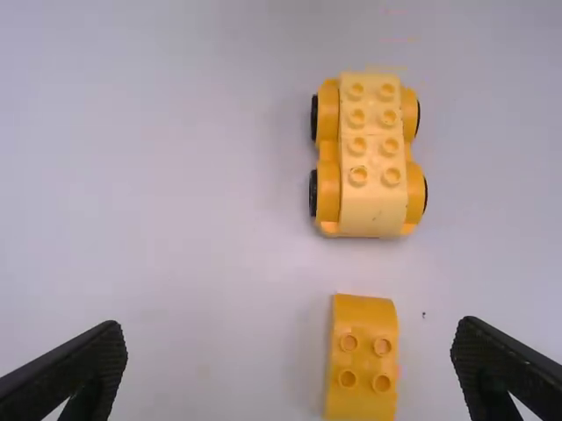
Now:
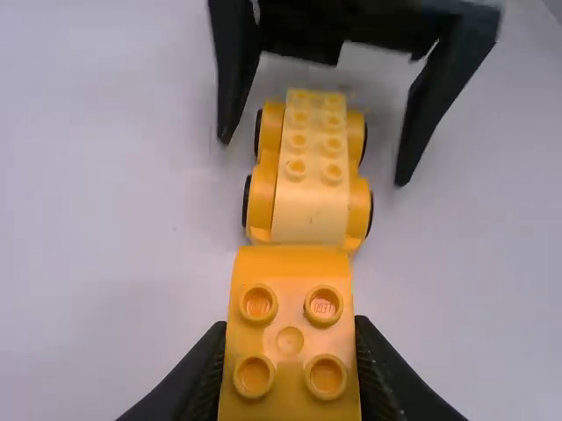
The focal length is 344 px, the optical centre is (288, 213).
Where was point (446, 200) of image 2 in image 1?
[495, 166]
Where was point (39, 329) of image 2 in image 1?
[169, 309]
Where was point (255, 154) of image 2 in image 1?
[313, 140]
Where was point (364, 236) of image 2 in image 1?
[420, 219]
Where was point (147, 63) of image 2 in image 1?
[191, 39]
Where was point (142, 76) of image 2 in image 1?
[190, 56]
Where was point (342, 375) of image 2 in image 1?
moved
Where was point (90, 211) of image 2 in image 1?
[180, 208]
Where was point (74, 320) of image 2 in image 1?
[191, 301]
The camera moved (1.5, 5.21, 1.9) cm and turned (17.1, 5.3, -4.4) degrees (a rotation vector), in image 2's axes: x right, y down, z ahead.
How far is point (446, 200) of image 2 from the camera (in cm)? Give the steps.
Same point in image 1: (495, 166)
Lens distortion: small
Corrected for the turn = (495, 166) rotated by (-17.1, -5.3, 4.4) degrees = (455, 284)
Disparity in y = 284 - 200 = 84 px
Pixels from centre = 284 - 213 = 71 px
Depth = (focal length * move down - pixels from centre * move ahead) / disparity = (344 * 5.21 - 71 * 1.9) / 84 = (1792.24 - 134.9) / 84 = 1657.34 / 84 = 19.7 cm
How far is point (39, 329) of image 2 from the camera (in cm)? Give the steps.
Same point in image 1: (169, 309)
Lens distortion: small
Corrected for the turn = (169, 309) rotated by (-17.1, -5.3, 4.4) degrees = (99, 428)
Disparity in y = 428 - 329 = 99 px
Pixels from centre = 428 - 213 = 215 px
Depth = (focal length * move down - pixels from centre * move ahead) / disparity = (344 * 5.21 - 215 * 1.9) / 99 = (1792.24 - 408.5) / 99 = 1383.74 / 99 = 14.0 cm
